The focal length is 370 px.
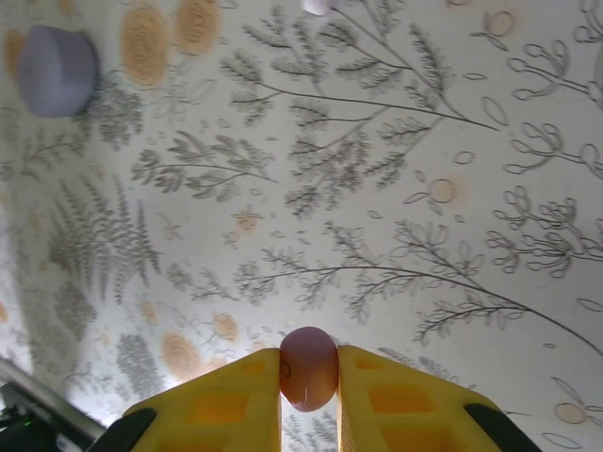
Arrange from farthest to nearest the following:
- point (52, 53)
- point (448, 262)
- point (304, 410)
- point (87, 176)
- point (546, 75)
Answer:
point (87, 176)
point (52, 53)
point (448, 262)
point (546, 75)
point (304, 410)

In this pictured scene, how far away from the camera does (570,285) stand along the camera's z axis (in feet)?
0.39

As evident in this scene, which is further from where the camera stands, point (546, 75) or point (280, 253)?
point (280, 253)

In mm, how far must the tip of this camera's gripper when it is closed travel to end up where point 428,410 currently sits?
35

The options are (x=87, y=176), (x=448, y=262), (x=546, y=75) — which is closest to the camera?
(x=546, y=75)

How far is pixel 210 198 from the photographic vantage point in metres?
0.20

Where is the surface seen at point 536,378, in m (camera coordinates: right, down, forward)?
(0.084, 0.055, 0.131)

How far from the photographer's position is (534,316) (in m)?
0.13

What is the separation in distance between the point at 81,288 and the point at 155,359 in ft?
0.32

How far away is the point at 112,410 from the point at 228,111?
298 mm

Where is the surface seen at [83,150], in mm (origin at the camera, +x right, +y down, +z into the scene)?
(-152, -52, 251)

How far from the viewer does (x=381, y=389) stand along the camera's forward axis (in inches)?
2.79

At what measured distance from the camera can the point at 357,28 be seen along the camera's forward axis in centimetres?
13.6

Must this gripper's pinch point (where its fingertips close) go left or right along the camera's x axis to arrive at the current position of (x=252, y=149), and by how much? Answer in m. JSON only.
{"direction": "left", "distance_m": 0.026}

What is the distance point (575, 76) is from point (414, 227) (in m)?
0.07

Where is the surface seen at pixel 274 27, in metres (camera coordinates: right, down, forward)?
(-0.012, -0.083, 0.153)

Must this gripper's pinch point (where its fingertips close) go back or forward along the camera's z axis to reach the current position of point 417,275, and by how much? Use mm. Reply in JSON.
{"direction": "forward", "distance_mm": 52}

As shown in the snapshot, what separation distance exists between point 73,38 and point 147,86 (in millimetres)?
55

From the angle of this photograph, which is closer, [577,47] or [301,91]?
[577,47]

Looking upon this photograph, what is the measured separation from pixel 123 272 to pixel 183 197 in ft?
0.31

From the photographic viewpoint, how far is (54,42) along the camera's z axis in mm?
199

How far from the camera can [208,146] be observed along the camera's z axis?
189 millimetres

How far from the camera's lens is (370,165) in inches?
5.72

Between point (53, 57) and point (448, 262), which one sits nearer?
point (448, 262)

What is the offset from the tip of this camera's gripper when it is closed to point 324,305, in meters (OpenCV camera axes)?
(0.008, 0.002, 0.080)

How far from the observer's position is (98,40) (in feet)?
0.71

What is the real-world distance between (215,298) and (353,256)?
0.313 ft
